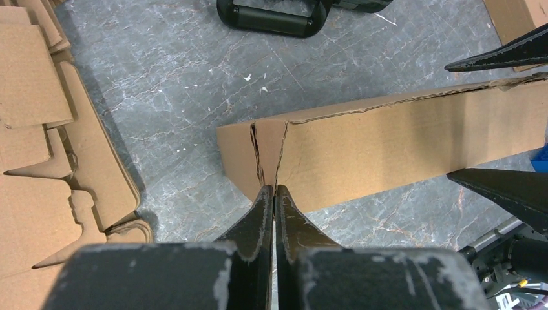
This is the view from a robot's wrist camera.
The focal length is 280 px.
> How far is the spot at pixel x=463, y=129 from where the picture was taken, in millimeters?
204
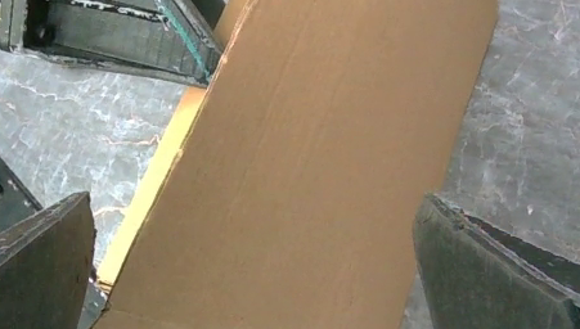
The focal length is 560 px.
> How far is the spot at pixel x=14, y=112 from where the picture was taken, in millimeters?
545
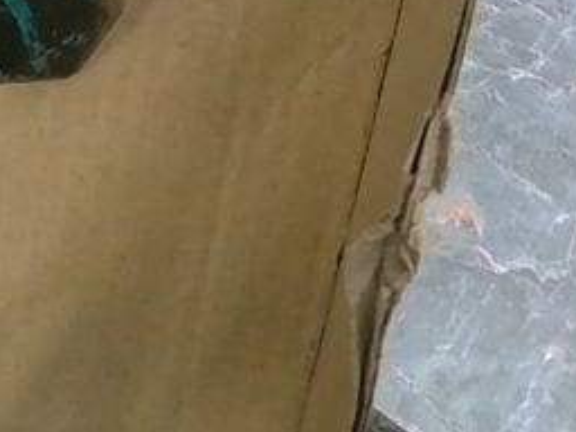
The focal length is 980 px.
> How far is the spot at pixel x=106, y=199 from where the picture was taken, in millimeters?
132
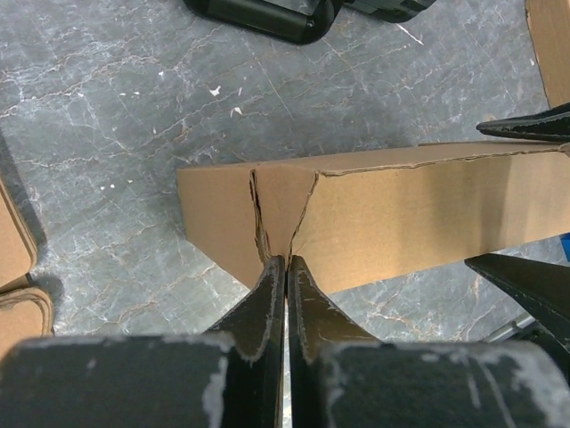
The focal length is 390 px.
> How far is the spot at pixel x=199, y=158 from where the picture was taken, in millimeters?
332
